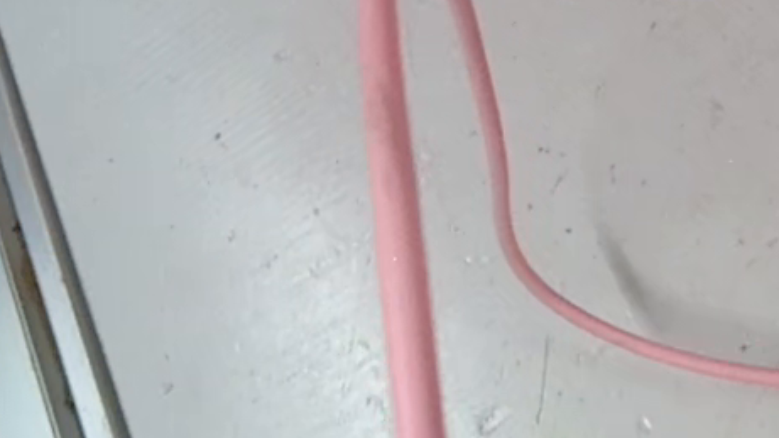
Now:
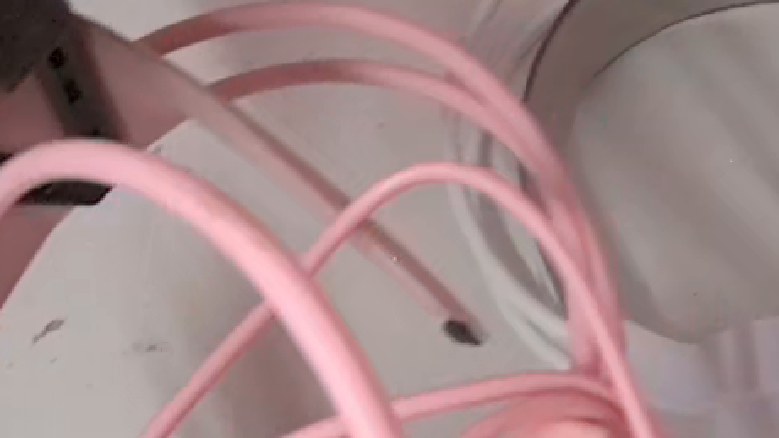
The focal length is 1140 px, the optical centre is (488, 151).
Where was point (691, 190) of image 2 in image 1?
out of view
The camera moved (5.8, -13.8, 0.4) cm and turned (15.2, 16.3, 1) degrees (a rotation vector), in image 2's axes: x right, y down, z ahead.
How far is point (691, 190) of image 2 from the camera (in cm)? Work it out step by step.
Match in image 1: out of view, so can't triangulate
Depth: about 38.8 cm
